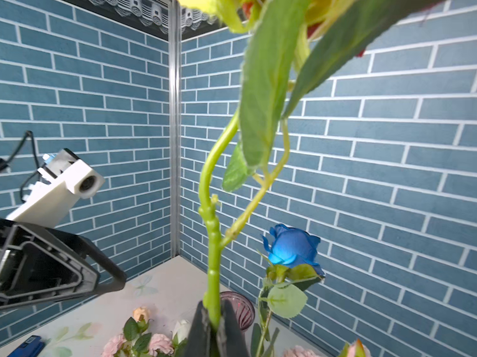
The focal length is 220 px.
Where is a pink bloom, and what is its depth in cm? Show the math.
Location: (160, 343)
Edges: (149, 345), (172, 345)
Apparent span = 172 − 149 = 23 px
Physical span ≈ 5.8 cm
Depth = focal length × physical span ÷ apparent span = 220 × 5.8 ÷ 23 = 55.5 cm
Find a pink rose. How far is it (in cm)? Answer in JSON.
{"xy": [111, 347], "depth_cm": 51.6}
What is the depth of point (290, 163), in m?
0.602
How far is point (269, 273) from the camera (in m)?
0.242
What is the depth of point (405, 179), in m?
0.444
